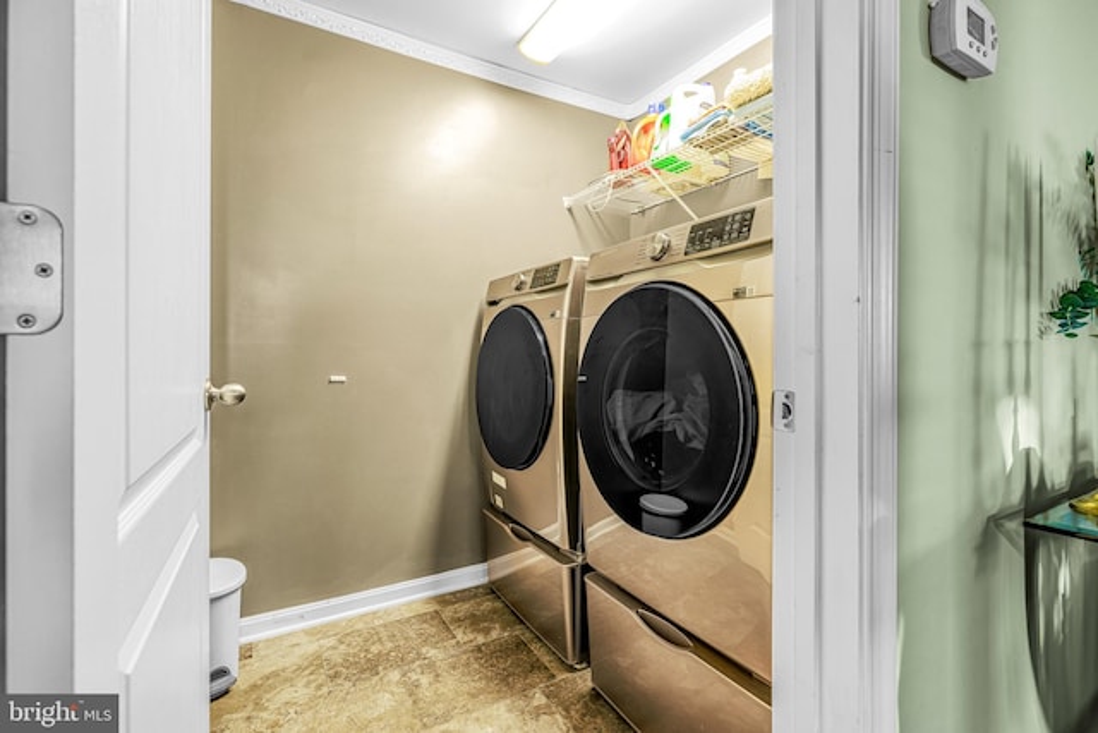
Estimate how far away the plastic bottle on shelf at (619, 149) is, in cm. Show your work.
Edge pixels: (619, 123), (619, 170)
True size: about 22.4 cm
Size in the image = 170 - 123 = 47 px
Focal length: about 500 px
Distance = focal length * true size / size in the image = 500 * 22.4 / 47 = 238.3 cm
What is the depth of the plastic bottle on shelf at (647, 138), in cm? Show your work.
Edge pixels: (651, 105), (638, 165)
True size: about 27.1 cm
Size in the image = sqrt((651 - 638)^2 + (165 - 105)^2) = 61 px
Distance = focal length * true size / size in the image = 500 * 27.1 / 61 = 222.1 cm
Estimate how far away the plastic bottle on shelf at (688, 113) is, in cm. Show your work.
Edge pixels: (714, 87), (656, 151)
True size: about 34.5 cm
Size in the image = sqrt((714 - 656)^2 + (151 - 87)^2) = 86 px
Distance = focal length * true size / size in the image = 500 * 34.5 / 86 = 200.6 cm
